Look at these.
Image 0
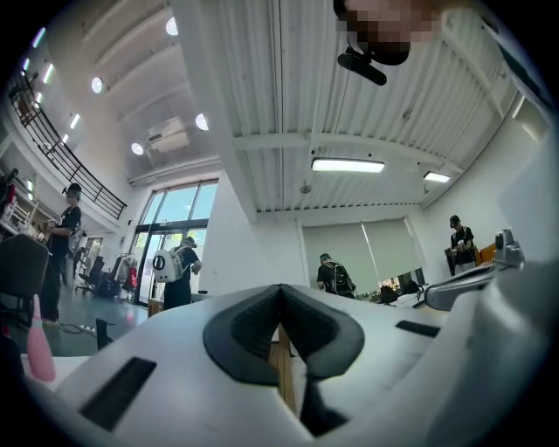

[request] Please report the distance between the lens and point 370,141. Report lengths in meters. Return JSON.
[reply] {"result_m": 1.52}
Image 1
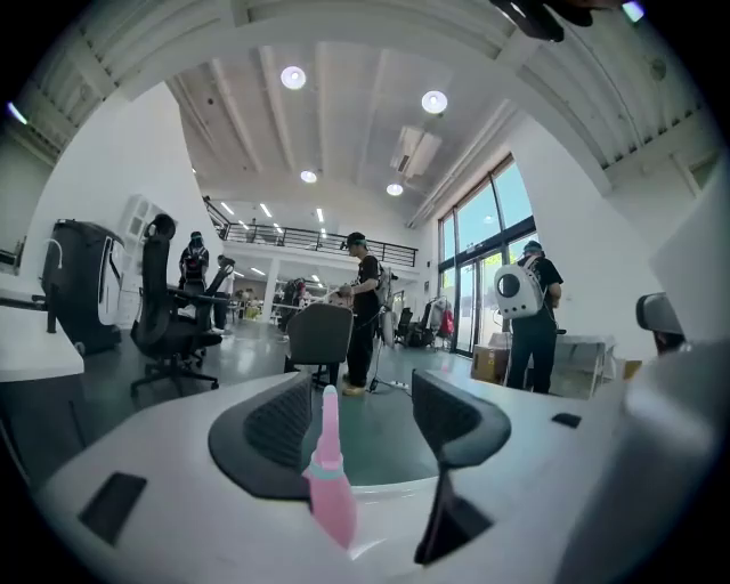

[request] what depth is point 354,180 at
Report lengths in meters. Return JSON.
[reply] {"result_m": 6.18}
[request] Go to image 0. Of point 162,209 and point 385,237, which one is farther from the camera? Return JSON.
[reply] {"result": "point 162,209"}
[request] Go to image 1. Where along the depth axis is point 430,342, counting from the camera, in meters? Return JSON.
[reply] {"result_m": 4.48}
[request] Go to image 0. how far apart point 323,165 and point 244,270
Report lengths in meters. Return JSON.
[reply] {"result_m": 2.42}
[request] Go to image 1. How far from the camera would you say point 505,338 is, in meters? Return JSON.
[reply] {"result_m": 2.14}
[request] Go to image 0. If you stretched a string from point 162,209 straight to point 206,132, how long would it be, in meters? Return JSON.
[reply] {"result_m": 3.17}
